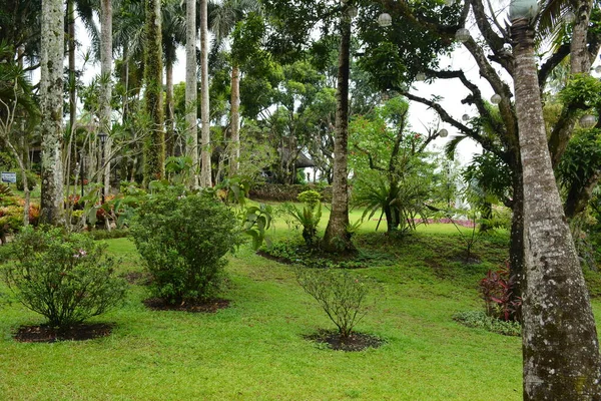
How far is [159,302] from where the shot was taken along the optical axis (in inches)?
285

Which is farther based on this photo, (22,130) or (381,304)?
(22,130)

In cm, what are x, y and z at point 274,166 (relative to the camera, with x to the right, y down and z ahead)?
(-160, -211, 3212)

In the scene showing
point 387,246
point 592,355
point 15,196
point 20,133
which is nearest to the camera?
point 592,355

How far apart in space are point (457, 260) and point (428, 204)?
6.35 feet

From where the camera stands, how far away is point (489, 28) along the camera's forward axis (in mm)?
6840

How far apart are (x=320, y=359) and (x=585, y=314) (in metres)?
2.66

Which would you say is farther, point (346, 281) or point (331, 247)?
point (331, 247)

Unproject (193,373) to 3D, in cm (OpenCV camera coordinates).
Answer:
(-92, 148, 439)

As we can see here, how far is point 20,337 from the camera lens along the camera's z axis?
5.27 metres

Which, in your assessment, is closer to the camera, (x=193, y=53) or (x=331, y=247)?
(x=331, y=247)

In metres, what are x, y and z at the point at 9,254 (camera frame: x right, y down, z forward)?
(-3.26, 0.60, 5.73)

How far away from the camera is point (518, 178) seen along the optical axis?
24.9ft

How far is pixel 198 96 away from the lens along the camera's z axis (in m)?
26.4

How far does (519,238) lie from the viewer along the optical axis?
24.7 feet

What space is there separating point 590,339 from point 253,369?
274 centimetres

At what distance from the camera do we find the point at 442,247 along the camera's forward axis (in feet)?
41.6

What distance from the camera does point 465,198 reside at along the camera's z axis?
41.2 feet

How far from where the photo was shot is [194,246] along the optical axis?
6797 millimetres

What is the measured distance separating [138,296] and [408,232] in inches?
305

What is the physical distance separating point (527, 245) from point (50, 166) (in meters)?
7.01

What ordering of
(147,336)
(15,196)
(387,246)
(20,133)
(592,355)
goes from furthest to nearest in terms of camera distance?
(20,133), (15,196), (387,246), (147,336), (592,355)

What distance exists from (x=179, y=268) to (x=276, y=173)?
81.9 feet
